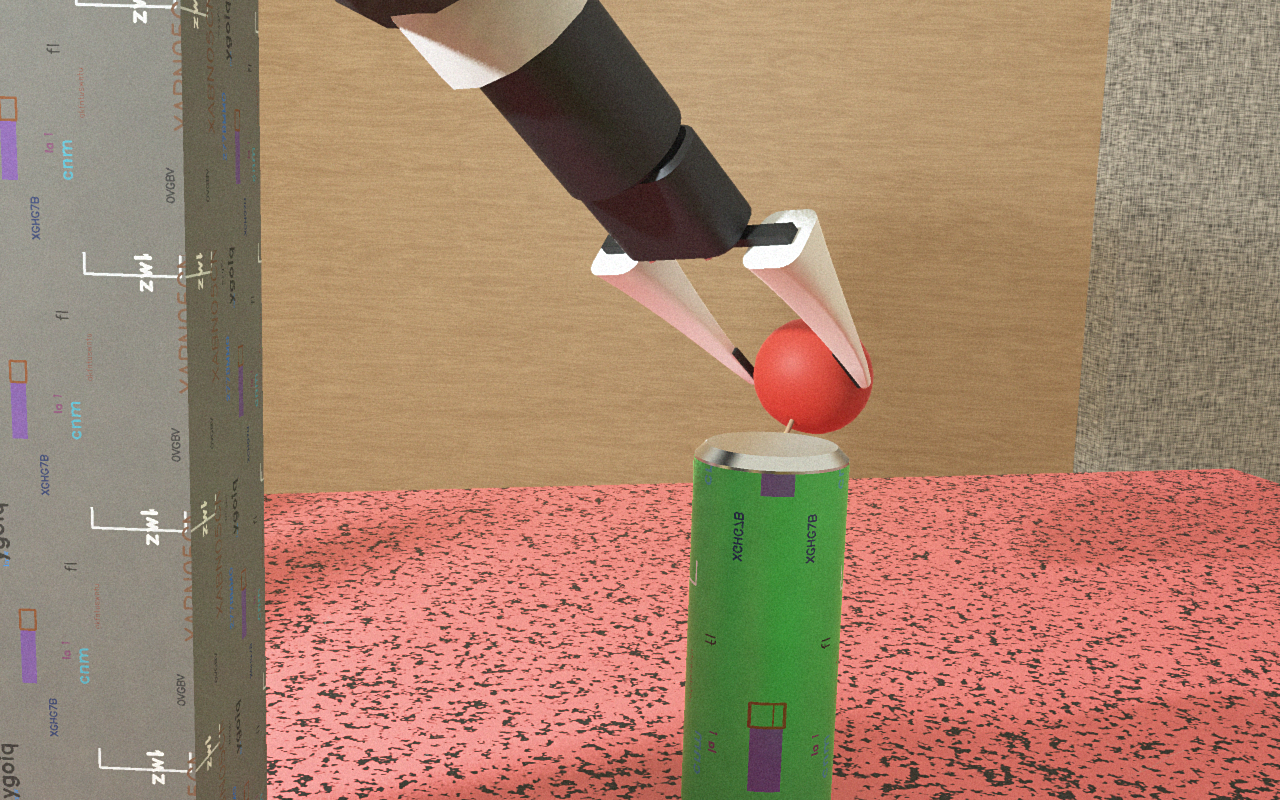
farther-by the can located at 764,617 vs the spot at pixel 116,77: 17.6 centimeters.
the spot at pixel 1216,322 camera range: 158.7 centimeters.
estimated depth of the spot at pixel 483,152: 292.7 centimeters.
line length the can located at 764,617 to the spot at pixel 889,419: 247.7 centimeters.
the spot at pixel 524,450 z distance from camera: 301.4 centimeters.
